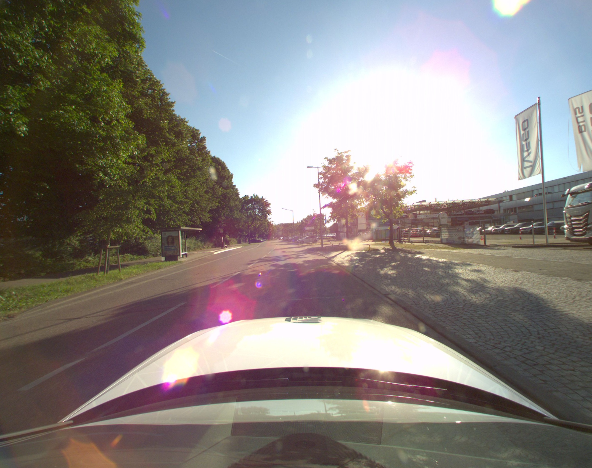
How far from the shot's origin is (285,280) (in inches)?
295

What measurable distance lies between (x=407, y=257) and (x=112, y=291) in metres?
12.8

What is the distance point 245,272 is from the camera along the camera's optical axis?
961 centimetres

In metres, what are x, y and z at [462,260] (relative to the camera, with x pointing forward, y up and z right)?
(9.49, -1.18, 6.95)

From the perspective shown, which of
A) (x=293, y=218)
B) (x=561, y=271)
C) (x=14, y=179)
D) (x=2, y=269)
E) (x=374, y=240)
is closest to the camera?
(x=561, y=271)

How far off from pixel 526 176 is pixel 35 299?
24.4 m

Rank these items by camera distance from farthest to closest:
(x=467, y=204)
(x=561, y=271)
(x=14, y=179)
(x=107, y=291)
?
(x=467, y=204) > (x=14, y=179) > (x=107, y=291) > (x=561, y=271)

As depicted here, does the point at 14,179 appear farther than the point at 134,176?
Yes

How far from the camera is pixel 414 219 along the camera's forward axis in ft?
198

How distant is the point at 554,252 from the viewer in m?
10.0

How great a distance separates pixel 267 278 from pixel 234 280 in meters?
1.12

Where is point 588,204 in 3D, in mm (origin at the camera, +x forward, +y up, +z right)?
(10874, 1385, 14176)

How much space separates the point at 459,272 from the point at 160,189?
13.0m

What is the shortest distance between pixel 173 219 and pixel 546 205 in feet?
81.9

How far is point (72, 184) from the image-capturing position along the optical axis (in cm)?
1377

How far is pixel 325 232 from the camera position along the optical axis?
76.6 m

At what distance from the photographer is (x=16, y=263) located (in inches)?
397

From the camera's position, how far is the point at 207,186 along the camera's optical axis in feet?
96.4

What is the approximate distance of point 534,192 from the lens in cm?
5690

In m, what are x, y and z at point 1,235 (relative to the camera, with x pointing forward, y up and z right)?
(12.36, -0.13, -16.66)

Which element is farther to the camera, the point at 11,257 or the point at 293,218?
the point at 293,218

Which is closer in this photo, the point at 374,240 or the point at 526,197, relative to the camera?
the point at 374,240

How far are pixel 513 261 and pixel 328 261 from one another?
25.2 ft
